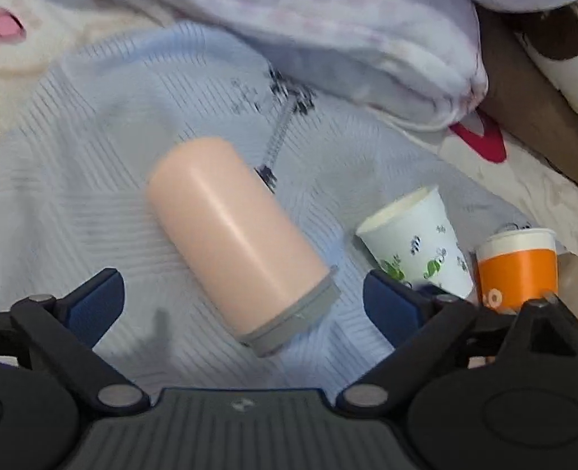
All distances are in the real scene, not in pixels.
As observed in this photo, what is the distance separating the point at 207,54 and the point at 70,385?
0.286 meters

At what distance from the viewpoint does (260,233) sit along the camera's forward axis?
20.5 cm

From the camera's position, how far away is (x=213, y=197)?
0.205 metres

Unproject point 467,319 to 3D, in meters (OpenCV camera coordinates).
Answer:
(0.043, 0.021, 0.092)

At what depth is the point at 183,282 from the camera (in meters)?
0.237

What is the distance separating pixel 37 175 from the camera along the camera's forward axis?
20.8 centimetres

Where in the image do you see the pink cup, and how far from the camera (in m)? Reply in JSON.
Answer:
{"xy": [239, 247], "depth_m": 0.203}

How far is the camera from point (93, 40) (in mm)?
267

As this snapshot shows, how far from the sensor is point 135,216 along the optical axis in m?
0.235

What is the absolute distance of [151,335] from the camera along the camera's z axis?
217 millimetres

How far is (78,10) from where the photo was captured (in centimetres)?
26.8

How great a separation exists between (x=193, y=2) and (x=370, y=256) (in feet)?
0.766

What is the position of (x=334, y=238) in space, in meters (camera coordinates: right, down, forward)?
(0.032, 0.003, 0.293)

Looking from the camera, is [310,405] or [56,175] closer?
[310,405]

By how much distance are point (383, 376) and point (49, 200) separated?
0.208 m

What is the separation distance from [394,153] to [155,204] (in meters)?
0.221

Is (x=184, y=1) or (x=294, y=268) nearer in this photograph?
(x=294, y=268)

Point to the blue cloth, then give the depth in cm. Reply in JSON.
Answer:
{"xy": [56, 188], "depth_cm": 21.2}

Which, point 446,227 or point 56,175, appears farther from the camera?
point 446,227

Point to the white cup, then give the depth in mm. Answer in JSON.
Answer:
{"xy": [418, 244], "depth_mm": 271}
